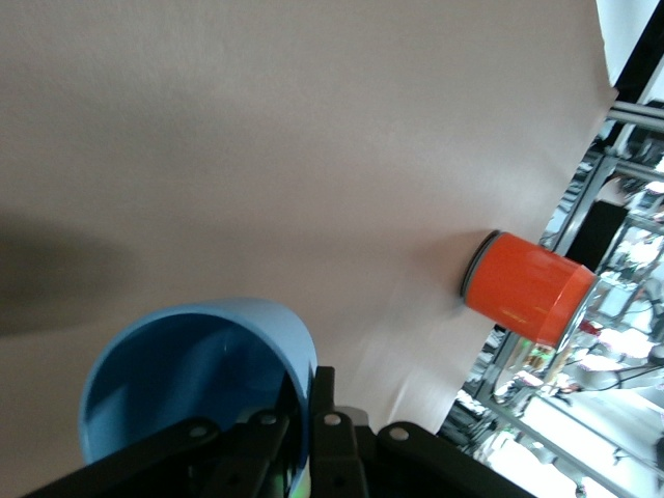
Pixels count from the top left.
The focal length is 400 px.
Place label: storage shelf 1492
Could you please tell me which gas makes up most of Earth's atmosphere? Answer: Nitrogen gas
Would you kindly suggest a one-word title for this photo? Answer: Tabletop
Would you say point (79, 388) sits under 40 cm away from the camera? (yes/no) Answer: Yes.
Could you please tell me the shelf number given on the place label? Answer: The shelf number given is 1492.
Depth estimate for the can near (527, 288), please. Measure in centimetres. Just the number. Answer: 75.6
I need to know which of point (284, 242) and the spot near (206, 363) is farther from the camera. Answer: point (284, 242)
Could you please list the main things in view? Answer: In view are a blue cup, an orange-red cylindrical object, black gripper fingers, a beige tabletop, and metal framing in the background.
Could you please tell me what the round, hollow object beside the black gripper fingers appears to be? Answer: It appears to be a light blue cup with its open end facing the camera.
